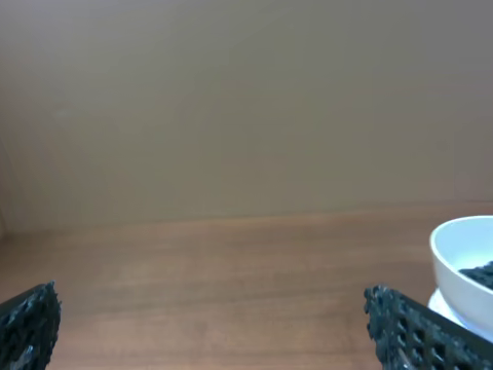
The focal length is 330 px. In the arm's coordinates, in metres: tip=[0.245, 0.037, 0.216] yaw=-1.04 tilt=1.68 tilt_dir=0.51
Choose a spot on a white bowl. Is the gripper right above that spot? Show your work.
White bowl: pixel (475, 241)
Where the gripper would land: below the image
Error right in the image ~ 0.272 m
Error up in the image ~ 0.251 m
Image right, in the arm's axes = (cos(yaw), sin(yaw)) = (cos(-1.04), sin(-1.04)) = (0.506, -0.862)
Image up, in the arm's axes = (-sin(yaw), cos(yaw)) = (0.862, 0.506)
Move = error right * image right + error up * image up = 0.272 * (0.506, -0.862) + 0.251 * (0.862, 0.506) = (0.354, -0.107) m
New position = tip + move = (0.245, 0.037) + (0.354, -0.107) = (0.599, -0.070) m
Length of the move = sqrt(0.354**2 + (-0.107)**2) = 0.370 m
Lined up (within 0.02 m)? 0.370 >= 0.02, so no
